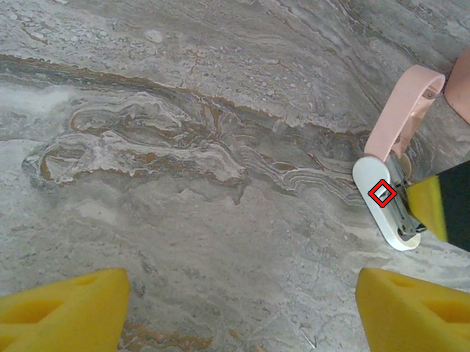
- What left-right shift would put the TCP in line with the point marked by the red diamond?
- About 0.088 m right.
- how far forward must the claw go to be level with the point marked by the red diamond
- The point marked by the red diamond is 0.090 m ahead.
